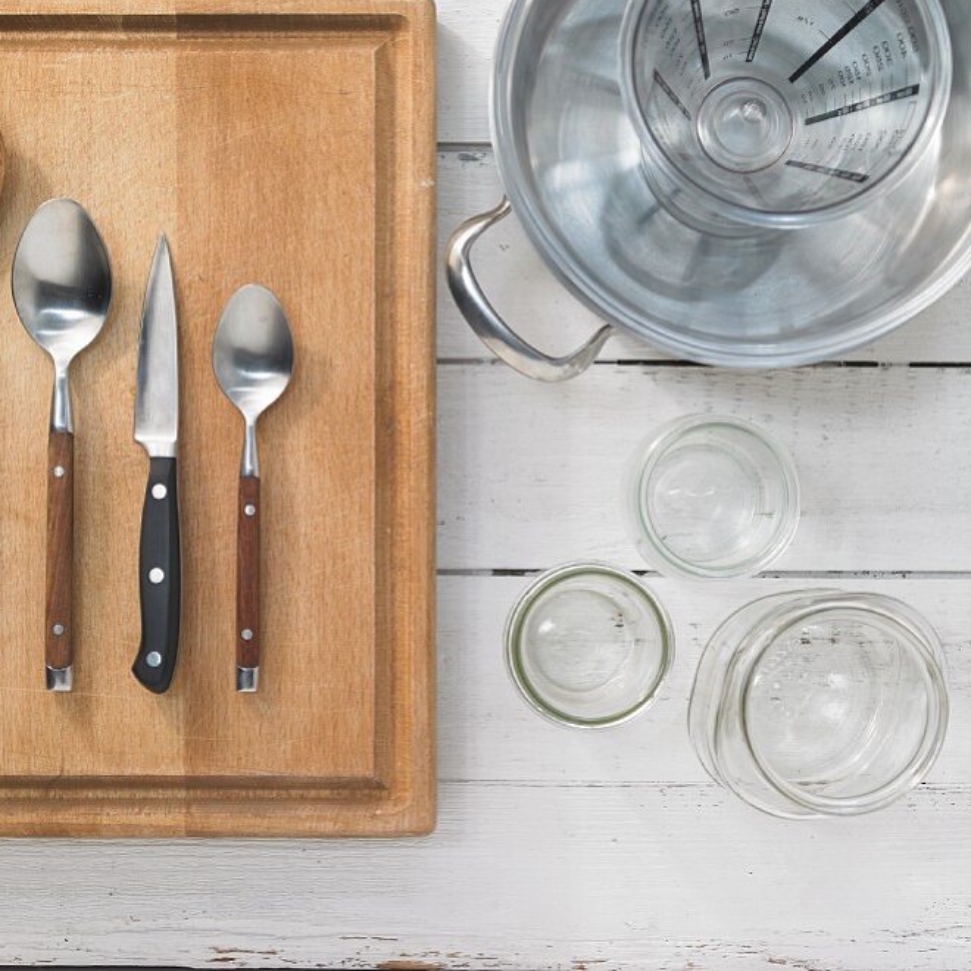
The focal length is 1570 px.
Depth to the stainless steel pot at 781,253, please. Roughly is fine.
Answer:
approx. 64 centimeters
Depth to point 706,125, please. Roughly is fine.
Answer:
approx. 64 centimeters
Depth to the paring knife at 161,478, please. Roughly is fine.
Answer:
approx. 64 centimeters
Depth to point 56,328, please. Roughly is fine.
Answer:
approx. 65 centimeters
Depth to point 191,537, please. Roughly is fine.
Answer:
approx. 65 centimeters
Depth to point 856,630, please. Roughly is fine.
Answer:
approx. 65 centimeters
